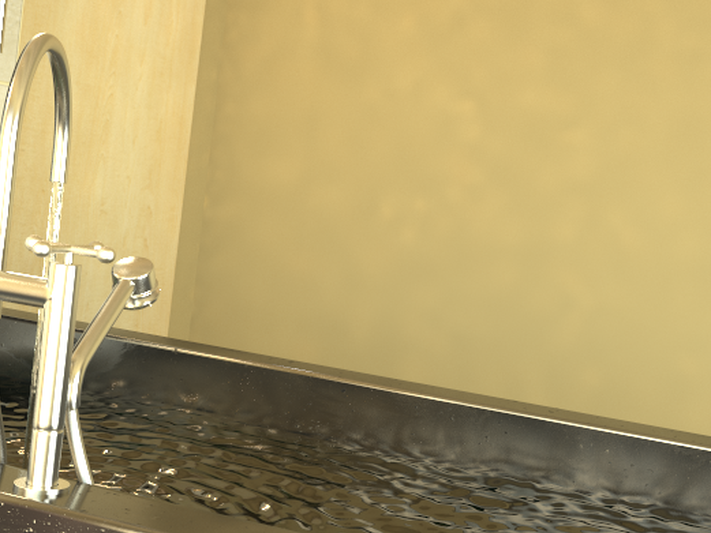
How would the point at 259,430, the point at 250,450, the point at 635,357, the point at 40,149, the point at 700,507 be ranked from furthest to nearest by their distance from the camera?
the point at 635,357 > the point at 40,149 > the point at 259,430 > the point at 250,450 > the point at 700,507

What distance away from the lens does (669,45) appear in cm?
422

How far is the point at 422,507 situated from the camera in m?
1.75

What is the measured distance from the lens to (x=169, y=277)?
4.80 meters

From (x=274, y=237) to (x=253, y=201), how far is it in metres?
0.18

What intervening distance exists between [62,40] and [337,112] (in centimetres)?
114

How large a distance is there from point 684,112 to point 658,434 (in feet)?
8.24

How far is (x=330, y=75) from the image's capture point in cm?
474

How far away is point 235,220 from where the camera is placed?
4918 mm

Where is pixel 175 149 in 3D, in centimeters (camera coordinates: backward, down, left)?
(-470, -45, 68)

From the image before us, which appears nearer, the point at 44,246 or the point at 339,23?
the point at 44,246

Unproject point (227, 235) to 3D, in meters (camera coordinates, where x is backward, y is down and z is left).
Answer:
(-4.93, -0.13, 0.51)

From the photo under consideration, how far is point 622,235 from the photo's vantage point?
14.1ft

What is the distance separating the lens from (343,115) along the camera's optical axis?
473 cm

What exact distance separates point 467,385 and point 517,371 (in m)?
0.21

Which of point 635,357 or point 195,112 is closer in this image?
point 635,357

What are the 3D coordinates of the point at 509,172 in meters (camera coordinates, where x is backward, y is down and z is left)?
(-4.46, -0.35, -0.57)

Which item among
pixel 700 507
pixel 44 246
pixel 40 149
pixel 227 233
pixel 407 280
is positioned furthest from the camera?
pixel 227 233

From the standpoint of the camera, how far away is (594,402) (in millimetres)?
4343

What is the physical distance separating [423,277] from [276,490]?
113 inches

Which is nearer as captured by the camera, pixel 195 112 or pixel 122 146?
pixel 122 146

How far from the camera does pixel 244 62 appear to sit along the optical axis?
4.89m

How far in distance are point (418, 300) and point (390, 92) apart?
2.64 ft
